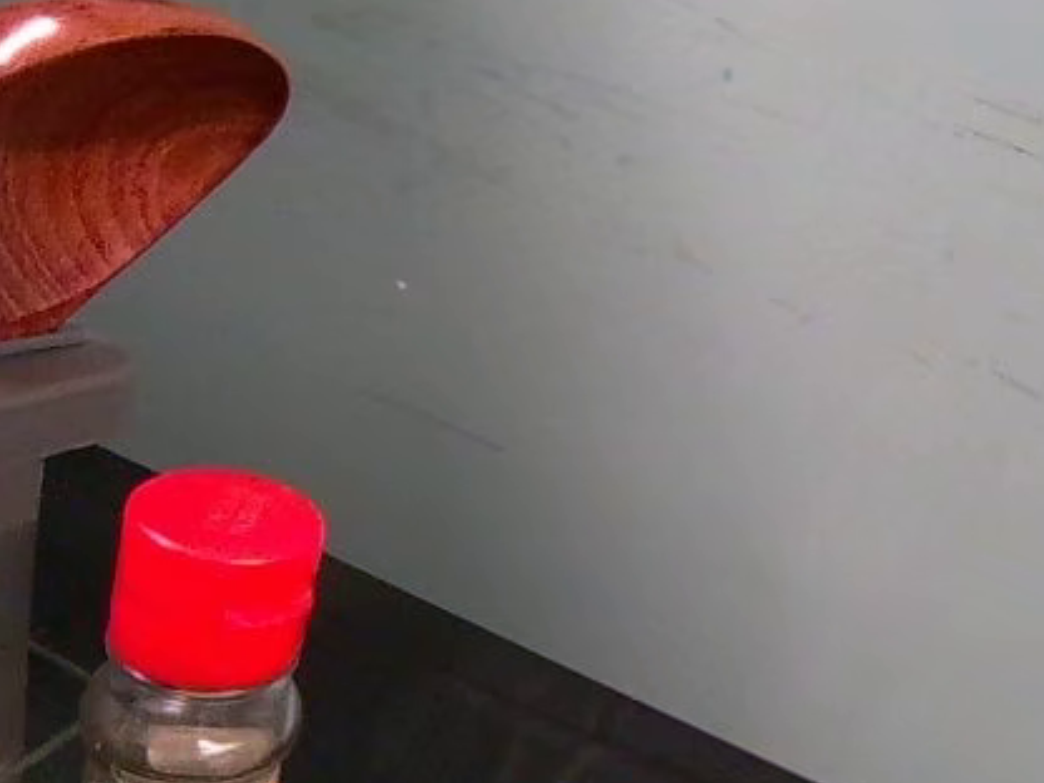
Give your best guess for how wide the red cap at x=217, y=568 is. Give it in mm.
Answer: 30
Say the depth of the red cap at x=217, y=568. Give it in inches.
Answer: 6.0
